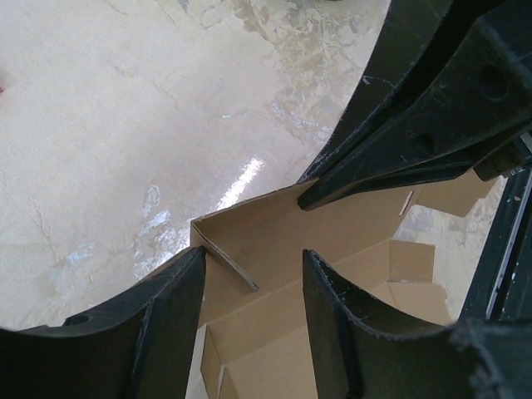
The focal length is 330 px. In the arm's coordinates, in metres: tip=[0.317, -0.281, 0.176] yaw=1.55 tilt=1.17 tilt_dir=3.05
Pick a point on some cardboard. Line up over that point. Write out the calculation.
Cardboard: at (255, 349)
Spot straight below the gripper: (243, 267)
Offset right in the image ≈ 0.023 m
Offset up in the image ≈ -0.056 m
Image right, in the arm's axes = (cos(yaw), sin(yaw)) = (cos(1.55), sin(1.55)) = (0.021, 1.000)
Image up, in the arm's axes = (-sin(yaw), cos(yaw)) = (-1.000, 0.021)
Move = offset right × image right + offset up × image up = 0.023 × (0.021, 1.000) + (-0.056) × (-1.000, 0.021) = (0.056, 0.022) m
Target = tip + move = (0.317, -0.281) + (0.056, 0.022) = (0.373, -0.259) m
Length of the move = √(0.056² + 0.022²) = 0.060 m
Lined up before moving (within 0.02 m)? 0.060 ≥ 0.02, so no
